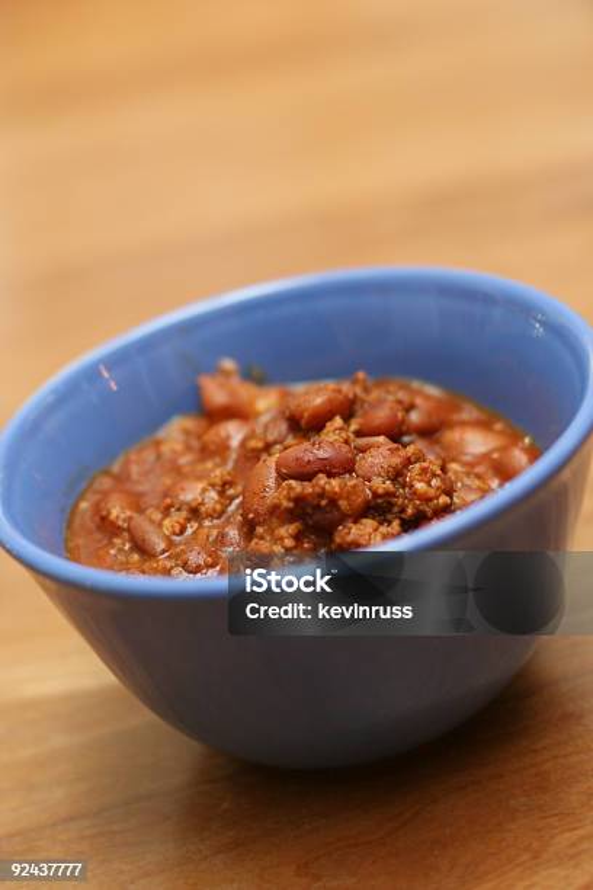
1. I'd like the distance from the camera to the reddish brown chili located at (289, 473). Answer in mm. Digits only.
396
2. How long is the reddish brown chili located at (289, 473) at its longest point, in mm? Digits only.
106
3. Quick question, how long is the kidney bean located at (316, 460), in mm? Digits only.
17
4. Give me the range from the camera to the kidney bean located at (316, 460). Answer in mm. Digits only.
394
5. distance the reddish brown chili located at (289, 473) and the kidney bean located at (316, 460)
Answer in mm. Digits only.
7
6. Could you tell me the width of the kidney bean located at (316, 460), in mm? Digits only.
8
